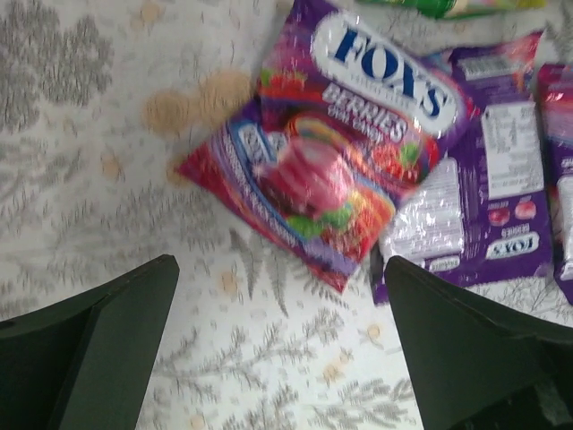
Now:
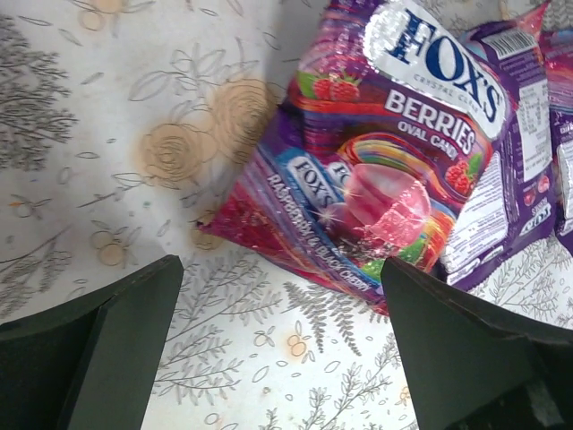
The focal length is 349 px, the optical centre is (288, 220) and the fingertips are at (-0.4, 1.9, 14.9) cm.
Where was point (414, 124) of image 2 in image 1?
[341, 110]
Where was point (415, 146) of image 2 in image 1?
[343, 128]
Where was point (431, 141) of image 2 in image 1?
[354, 125]
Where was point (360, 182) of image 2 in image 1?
[293, 150]
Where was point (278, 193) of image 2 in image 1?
[227, 149]
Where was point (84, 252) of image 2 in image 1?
[95, 165]
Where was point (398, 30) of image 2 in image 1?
[338, 39]
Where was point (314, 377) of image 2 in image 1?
[239, 317]
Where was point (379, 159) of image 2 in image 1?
[311, 135]
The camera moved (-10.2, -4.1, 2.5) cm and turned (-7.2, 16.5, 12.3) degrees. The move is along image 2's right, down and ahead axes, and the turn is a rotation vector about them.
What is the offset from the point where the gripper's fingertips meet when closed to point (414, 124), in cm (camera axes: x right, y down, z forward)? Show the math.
Same point in image 1: (341, 110)
Lens distortion: small
With the camera's turn undone = (341, 110) rotated by (7.2, -16.5, -12.3) degrees = (209, 60)
Parallax in x = 209 - 414 = -205 px
Pixels from centre = 209 - 288 = -79 px
Depth = (focal length * move right - pixels from centre * move ahead) / parallax = (349 * (-10.2) - (-79) * 2.5) / (-205) = (-3559.8 - (-197.5)) / (-205) = -3362.3 / (-205) = 16.4 cm
Right of the camera = (x - centre x) * depth / focal length = (414 - 288) * 16.4 / 349 = 5.9 cm
Down from the camera = (y - centre y) * depth / focal length = (124 - 220) * 16.4 / 349 = -4.5 cm
From the fingertips = (right, down, depth) - fingertips = (5.9, -4.5, 16.4) - (-0.4, 1.9, 14.9) = (6.3, -6.4, 1.5) cm
Between the fingers? no
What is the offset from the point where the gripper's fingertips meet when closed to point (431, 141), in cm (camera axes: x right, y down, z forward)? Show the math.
Same point in image 1: (354, 125)
Lens distortion: small
With the camera's turn undone = (354, 125) rotated by (7.2, -16.5, -12.3) degrees = (226, 75)
Parallax in x = 226 - 431 = -205 px
Pixels from centre = 226 - 288 = -62 px
Depth = (focal length * move right - pixels from centre * move ahead) / parallax = (349 * (-10.2) - (-62) * 2.5) / (-205) = (-3559.8 - (-155)) / (-205) = -3404.8 / (-205) = 16.6 cm
Right of the camera = (x - centre x) * depth / focal length = (431 - 288) * 16.6 / 349 = 6.8 cm
Down from the camera = (y - centre y) * depth / focal length = (141 - 220) * 16.6 / 349 = -3.8 cm
From the fingertips = (right, down, depth) - fingertips = (6.8, -3.8, 16.6) - (-0.4, 1.9, 14.9) = (7.2, -5.7, 1.7) cm
Between the fingers? no
